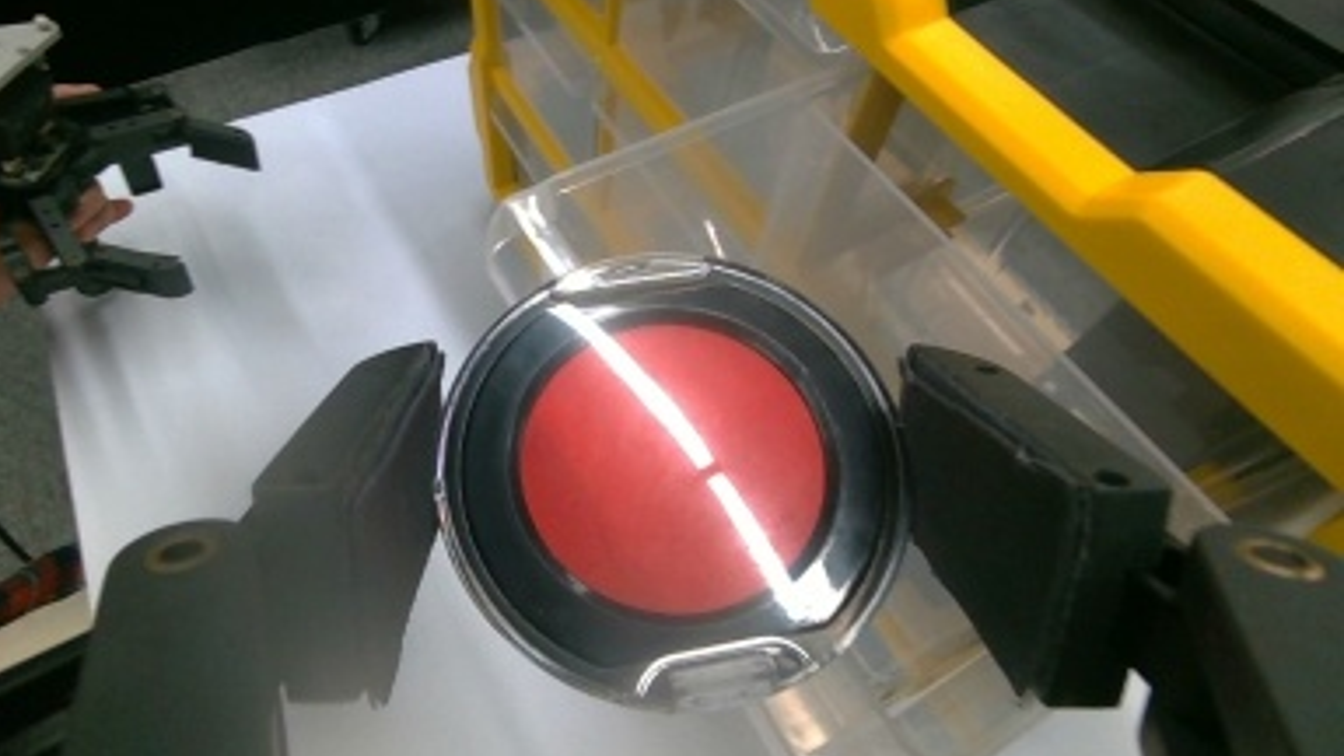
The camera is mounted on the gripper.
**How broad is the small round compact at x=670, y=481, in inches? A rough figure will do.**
2 in

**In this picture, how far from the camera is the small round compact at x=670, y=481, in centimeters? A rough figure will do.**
10 cm

